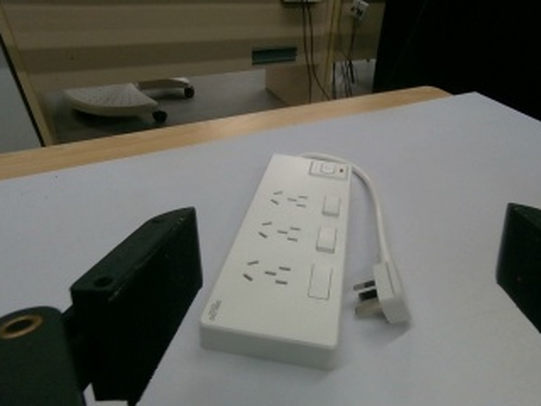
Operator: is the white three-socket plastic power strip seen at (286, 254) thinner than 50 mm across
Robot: no
